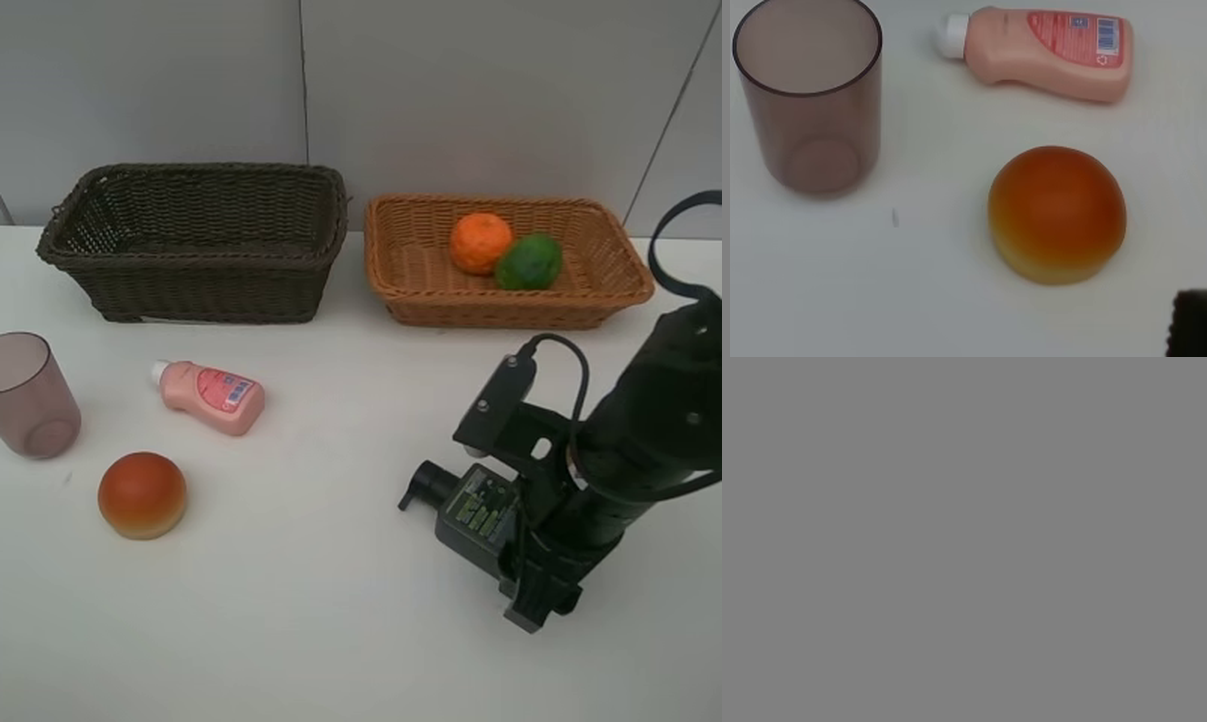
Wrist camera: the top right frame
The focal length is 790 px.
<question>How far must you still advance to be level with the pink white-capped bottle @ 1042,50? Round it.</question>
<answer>33cm.</answer>
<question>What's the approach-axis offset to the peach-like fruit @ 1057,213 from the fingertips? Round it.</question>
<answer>23cm.</answer>
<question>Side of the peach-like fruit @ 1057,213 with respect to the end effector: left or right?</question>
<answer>Right.</answer>
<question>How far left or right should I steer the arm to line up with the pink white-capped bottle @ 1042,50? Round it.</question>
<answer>Right by 9cm.</answer>
